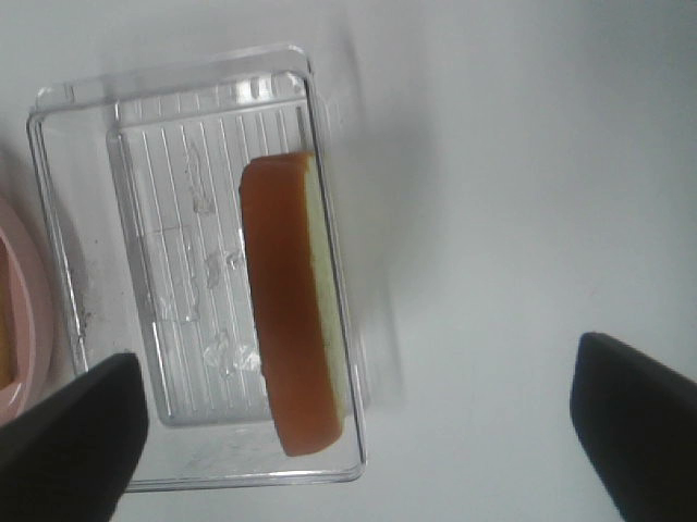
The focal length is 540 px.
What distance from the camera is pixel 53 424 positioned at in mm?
86

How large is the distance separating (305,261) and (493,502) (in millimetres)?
208

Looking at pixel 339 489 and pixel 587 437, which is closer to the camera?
pixel 587 437

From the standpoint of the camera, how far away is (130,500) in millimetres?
331

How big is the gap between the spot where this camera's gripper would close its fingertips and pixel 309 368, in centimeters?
5.5

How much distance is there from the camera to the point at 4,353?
0.312 m

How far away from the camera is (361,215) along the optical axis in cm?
29.2

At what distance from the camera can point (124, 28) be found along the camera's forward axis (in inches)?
11.72

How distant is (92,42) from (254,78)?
94 mm

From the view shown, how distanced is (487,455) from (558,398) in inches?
1.92

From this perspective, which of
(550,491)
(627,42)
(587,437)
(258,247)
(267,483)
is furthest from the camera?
(267,483)

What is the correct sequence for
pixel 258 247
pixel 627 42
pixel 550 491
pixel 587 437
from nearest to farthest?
pixel 587 437, pixel 258 247, pixel 627 42, pixel 550 491

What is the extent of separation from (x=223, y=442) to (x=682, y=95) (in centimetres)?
30.2

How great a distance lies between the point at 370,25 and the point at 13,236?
221 mm

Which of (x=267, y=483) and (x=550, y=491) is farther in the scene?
(x=267, y=483)

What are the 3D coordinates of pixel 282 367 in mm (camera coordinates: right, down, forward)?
(-21, 39, 171)

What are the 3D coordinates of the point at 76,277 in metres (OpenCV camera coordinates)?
(-0.158, 0.021, 0.319)

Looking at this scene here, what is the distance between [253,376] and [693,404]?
0.830ft

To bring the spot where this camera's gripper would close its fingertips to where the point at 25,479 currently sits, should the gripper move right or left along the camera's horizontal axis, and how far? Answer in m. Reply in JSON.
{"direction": "left", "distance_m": 0.046}

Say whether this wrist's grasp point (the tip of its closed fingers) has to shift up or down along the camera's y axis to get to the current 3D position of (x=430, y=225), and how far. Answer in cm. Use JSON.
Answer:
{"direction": "up", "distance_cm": 4.0}

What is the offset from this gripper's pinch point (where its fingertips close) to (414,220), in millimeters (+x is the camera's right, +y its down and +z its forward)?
(35, -43, 168)

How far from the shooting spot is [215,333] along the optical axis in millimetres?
311

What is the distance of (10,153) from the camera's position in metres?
0.316

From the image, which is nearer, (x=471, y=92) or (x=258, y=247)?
(x=258, y=247)

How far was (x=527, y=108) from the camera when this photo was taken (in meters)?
0.274

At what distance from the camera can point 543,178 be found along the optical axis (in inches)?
10.87

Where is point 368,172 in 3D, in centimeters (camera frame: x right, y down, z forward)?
(1.1, -3.7, 28.9)
